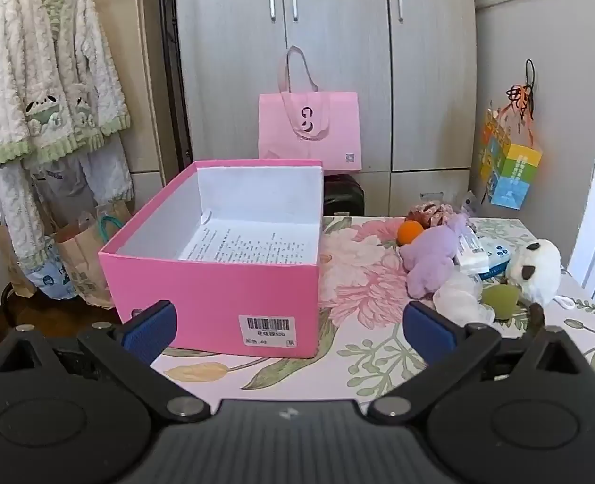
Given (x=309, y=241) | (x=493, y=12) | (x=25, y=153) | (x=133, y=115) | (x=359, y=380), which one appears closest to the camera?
(x=359, y=380)

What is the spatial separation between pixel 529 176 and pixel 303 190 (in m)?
0.687

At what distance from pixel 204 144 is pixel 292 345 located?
987 mm

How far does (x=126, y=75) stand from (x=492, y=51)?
1.339 metres

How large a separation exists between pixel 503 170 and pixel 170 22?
126.7 cm

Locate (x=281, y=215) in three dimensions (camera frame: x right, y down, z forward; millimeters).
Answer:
(-26, -43, 561)

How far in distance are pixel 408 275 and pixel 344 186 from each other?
70.1 centimetres

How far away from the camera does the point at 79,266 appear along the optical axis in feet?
3.433

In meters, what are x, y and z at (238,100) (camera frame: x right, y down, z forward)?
(-0.195, -0.464, 1.084)

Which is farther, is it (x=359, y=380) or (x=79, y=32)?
(x=79, y=32)

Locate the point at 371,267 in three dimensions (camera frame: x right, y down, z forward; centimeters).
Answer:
(9.7, 3.5, 46.0)

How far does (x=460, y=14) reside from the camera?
0.957 meters

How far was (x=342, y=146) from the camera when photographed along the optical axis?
103.4 centimetres

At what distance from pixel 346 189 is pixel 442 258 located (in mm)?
695

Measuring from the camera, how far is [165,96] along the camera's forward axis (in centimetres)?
123.6

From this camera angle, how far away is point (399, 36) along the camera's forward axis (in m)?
1.001

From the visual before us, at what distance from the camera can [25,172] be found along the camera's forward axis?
79.2 centimetres

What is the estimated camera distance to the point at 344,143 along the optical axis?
1.033 meters

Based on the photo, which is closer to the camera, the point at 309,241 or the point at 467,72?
the point at 309,241

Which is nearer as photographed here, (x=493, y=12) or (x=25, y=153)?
(x=25, y=153)

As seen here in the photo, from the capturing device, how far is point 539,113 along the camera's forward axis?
2.506ft

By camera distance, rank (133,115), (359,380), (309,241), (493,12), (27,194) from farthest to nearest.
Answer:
(133,115) → (493,12) → (27,194) → (309,241) → (359,380)

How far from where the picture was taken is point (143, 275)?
290mm
